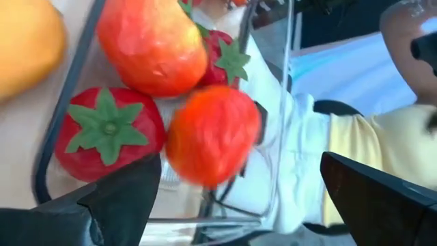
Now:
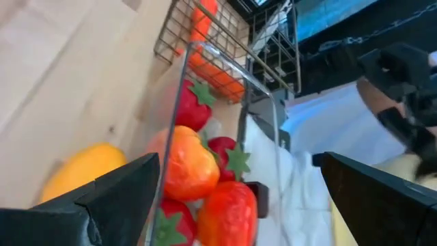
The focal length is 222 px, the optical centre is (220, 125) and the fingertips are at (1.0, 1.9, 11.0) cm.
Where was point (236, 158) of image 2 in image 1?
[232, 59]
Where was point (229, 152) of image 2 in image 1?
[222, 46]
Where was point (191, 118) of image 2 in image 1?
out of view
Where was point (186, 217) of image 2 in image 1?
[150, 112]
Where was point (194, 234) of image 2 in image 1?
[163, 140]
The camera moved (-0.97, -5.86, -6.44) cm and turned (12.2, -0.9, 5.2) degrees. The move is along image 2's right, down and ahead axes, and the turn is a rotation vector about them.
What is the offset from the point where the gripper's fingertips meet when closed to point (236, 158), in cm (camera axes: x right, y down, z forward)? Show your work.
Match in image 1: (232, 59)
Lens distortion: small
With the camera's turn undone = (232, 59) rotated by (-12.2, 0.9, -5.2) degrees = (231, 107)
Parallax in y = 107 - 158 = -51 px
Pixels from centre = 107 - 125 = -18 px
Depth = (focal length * move down - pixels from centre * move ahead) / parallax = (222 * (-5.86) - (-18) * (-6.44)) / (-51) = (-1300.92 - 115.92) / (-51) = -1416.84 / (-51) = 27.8 cm
Right of the camera = (x - centre x) * depth / focal length = (236 - 220) * 27.8 / 222 = 2.0 cm
Down from the camera = (y - centre y) * depth / focal length = (158 - 125) * 27.8 / 222 = 4.1 cm
From the fingertips = (right, down, depth) - fingertips = (2.0, 4.1, 27.8) - (1.0, 1.9, 11.0) = (1.0, 2.2, 16.8) cm
Between the fingers? no
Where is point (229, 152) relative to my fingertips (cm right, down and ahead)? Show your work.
Match in image 1: (222, 46)
Lens distortion: small
With the camera's turn undone = (222, 46) rotated by (-12.2, 0.9, -5.2) degrees = (221, 96)
Parallax in y = 96 - 152 = -56 px
Pixels from centre = 96 - 125 = -29 px
Depth = (focal length * move down - pixels from centre * move ahead) / parallax = (222 * (-5.86) - (-29) * (-6.44)) / (-56) = (-1300.92 - 186.76) / (-56) = -1487.68 / (-56) = 26.6 cm
Right of the camera = (x - centre x) * depth / focal length = (229 - 220) * 26.6 / 222 = 1.1 cm
Down from the camera = (y - centre y) * depth / focal length = (152 - 125) * 26.6 / 222 = 3.2 cm
From the fingertips = (right, down, depth) - fingertips = (1.1, 3.2, 26.6) - (1.0, 1.9, 11.0) = (0.1, 1.3, 15.6) cm
Between the fingers? no
